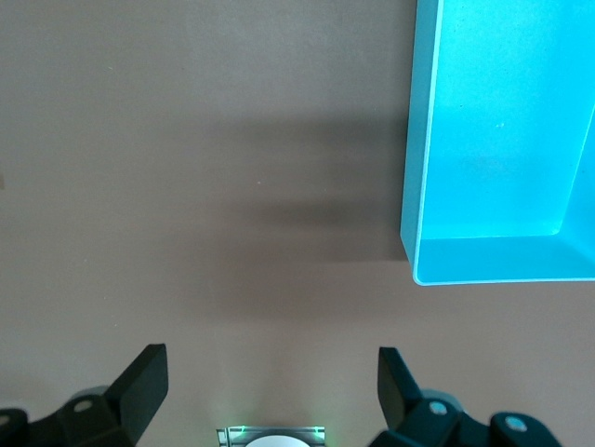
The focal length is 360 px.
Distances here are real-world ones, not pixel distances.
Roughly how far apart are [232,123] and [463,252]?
336 mm

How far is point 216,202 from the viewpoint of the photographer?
48.2 centimetres

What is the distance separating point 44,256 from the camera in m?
0.52

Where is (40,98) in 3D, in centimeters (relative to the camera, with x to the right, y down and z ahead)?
(-31.5, -15.4, 43.3)

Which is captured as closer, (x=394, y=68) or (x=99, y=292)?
(x=394, y=68)

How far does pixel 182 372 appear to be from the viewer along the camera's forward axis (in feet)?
1.96

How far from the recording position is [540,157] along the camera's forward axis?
45.2cm

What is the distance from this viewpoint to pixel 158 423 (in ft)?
2.12

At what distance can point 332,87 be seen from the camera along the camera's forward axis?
42.6 cm

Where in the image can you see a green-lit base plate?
(272, 434)

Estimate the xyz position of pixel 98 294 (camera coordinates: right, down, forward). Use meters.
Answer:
(-0.305, 0.106, 0.541)

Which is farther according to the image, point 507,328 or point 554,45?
point 507,328

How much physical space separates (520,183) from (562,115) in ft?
0.30

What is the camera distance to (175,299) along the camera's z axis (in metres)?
0.54

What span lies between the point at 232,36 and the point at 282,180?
176 millimetres

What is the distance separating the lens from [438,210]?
1.579ft

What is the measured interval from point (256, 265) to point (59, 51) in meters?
0.35

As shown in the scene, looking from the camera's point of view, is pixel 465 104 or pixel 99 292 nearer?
pixel 465 104
